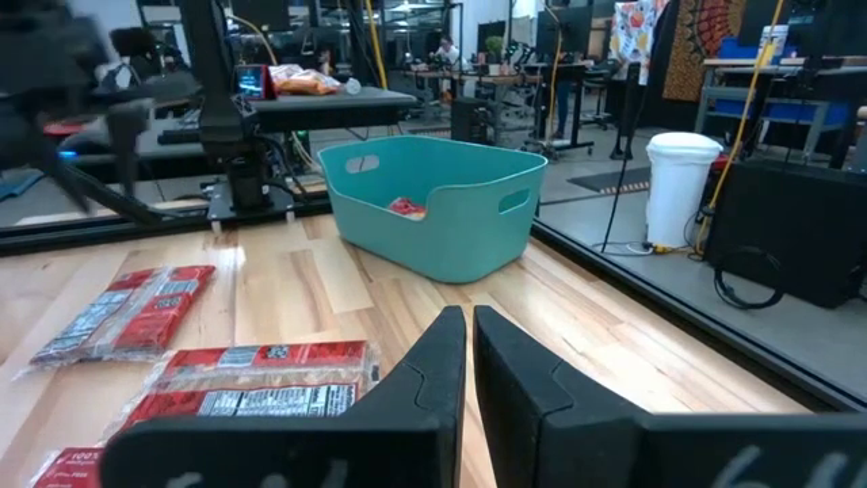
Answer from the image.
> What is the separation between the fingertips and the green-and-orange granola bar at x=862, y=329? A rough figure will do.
I don't see the green-and-orange granola bar anywhere in the frame.
